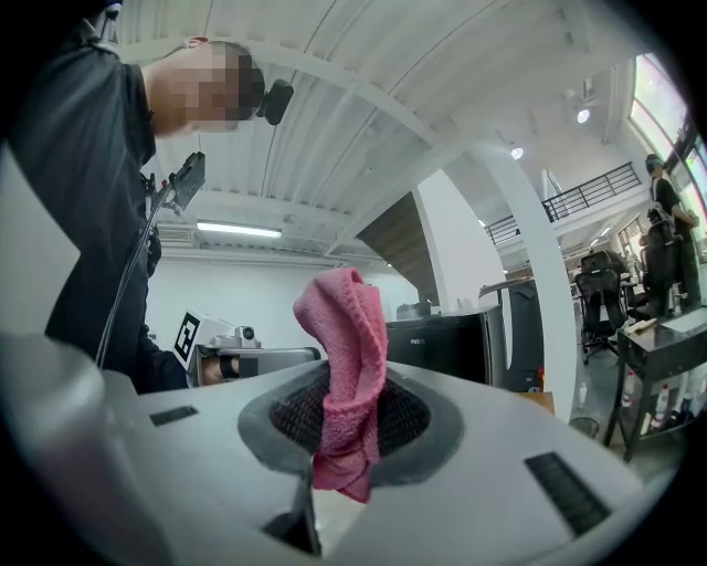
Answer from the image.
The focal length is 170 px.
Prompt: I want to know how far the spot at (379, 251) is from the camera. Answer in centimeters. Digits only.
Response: 328

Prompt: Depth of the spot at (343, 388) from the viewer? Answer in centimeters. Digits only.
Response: 8

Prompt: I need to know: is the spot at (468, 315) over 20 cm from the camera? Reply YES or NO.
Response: YES.

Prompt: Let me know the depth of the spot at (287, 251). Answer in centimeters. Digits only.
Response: 353

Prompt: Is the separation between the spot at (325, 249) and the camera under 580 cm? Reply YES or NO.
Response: YES.

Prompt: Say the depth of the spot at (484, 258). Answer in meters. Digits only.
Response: 2.63

